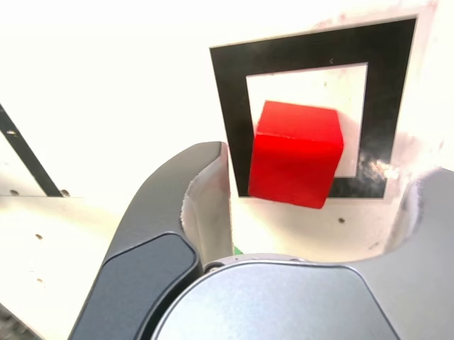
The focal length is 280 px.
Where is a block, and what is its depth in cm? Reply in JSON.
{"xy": [299, 142], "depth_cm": 12.6}
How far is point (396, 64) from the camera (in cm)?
13.4
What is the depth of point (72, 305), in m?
0.415
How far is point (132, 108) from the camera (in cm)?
18.4
